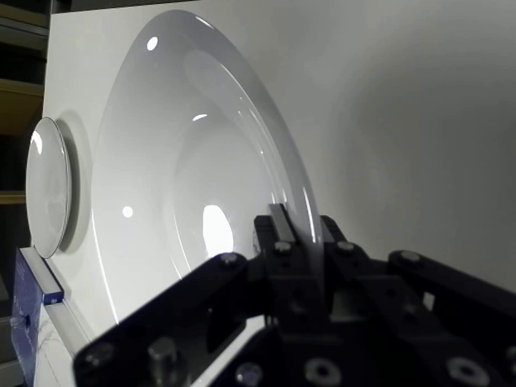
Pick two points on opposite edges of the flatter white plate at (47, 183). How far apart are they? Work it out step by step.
Actual size ≈ 22.6 cm
Edge pixels: (48, 117), (48, 257)
Apparent size = 257 − 117 = 140 px
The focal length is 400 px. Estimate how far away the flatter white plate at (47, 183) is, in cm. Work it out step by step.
Distance from the camera = focal length × actual size ÷ apparent size = 400 × 22.6 ÷ 140 = 64.6 cm
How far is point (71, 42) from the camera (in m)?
0.647
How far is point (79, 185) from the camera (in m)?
0.613
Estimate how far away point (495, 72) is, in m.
0.199
